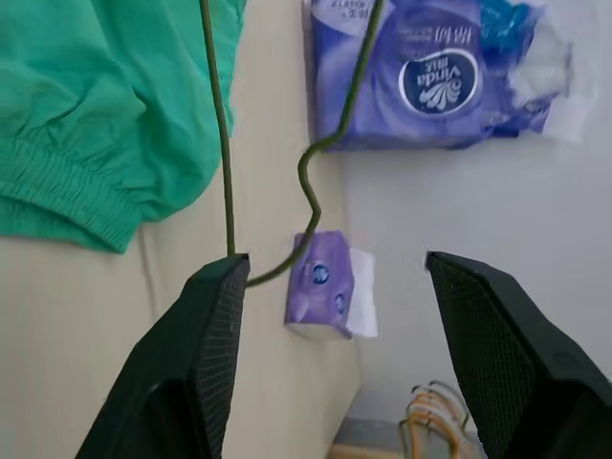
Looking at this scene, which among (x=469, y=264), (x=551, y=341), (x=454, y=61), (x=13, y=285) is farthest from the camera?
(x=454, y=61)

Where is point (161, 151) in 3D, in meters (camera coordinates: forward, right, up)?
(0.220, -0.082, 0.046)

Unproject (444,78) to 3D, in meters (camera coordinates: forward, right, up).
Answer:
(0.487, 0.186, 0.196)

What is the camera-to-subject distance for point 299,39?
49.8 cm

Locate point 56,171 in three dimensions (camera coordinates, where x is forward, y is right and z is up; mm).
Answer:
(173, -113, 27)

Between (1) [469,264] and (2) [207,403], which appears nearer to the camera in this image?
(2) [207,403]

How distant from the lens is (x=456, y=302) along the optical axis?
8.7 cm

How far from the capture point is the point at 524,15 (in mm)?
507

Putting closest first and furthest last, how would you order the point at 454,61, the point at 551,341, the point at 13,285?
the point at 551,341
the point at 13,285
the point at 454,61

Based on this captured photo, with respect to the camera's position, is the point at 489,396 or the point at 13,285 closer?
the point at 489,396

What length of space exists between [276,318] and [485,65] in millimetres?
452

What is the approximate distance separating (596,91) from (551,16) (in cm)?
11.9

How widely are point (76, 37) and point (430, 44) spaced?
0.433m

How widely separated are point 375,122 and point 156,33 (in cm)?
32.8

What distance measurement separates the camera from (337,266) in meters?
0.422

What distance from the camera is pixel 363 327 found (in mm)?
493

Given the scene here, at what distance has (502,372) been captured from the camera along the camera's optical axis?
0.221 feet

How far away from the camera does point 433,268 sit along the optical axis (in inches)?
4.05

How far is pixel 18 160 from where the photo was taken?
157mm

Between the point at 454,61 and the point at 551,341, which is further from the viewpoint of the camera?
the point at 454,61

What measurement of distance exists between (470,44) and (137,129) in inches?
18.11

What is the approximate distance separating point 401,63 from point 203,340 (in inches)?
19.73

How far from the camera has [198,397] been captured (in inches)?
2.37
